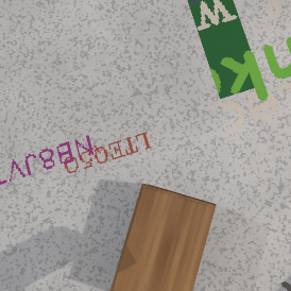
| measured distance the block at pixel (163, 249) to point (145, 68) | 0.08 m |
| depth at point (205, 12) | 0.21 m |
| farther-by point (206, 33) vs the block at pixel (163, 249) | 0.03 m |
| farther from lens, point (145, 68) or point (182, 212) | point (145, 68) |
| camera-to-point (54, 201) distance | 0.21 m |
